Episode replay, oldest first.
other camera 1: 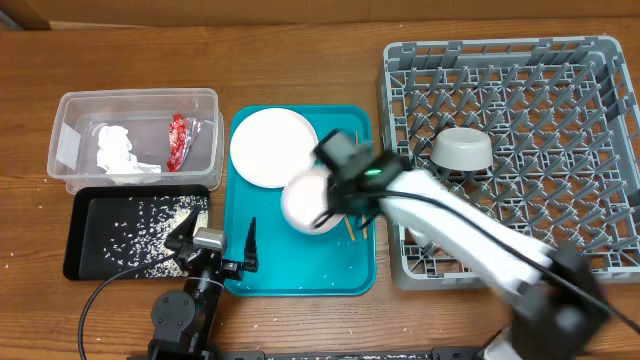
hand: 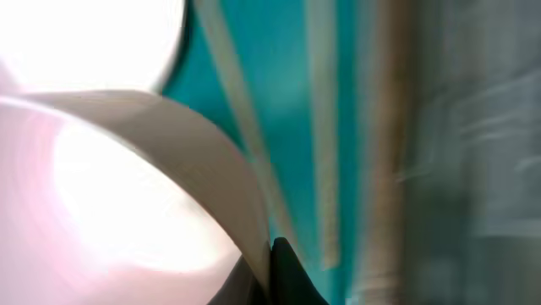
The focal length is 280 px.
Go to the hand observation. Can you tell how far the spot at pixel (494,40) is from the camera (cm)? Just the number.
16.3
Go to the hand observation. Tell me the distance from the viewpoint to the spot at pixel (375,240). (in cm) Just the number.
19.5
